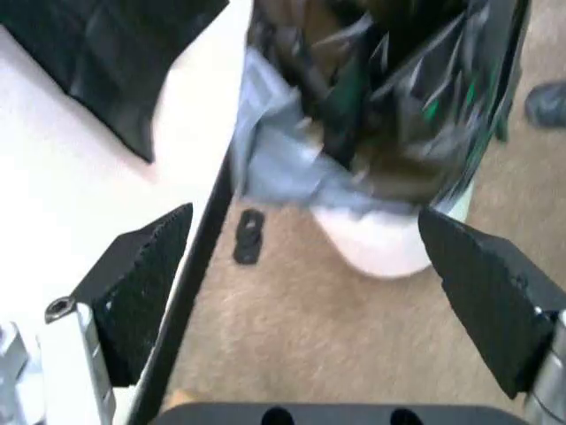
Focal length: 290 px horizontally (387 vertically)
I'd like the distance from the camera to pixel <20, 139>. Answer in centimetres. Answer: I'd estimate 32.9 centimetres.
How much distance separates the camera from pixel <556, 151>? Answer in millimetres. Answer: The camera is 359 millimetres from pixel <556, 151>.
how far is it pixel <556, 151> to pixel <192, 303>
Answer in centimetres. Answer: 58.0 centimetres
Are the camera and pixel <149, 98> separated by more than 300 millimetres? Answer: yes
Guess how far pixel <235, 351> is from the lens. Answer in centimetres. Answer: Its depth is about 46.5 centimetres.
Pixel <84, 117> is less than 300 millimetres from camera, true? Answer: no
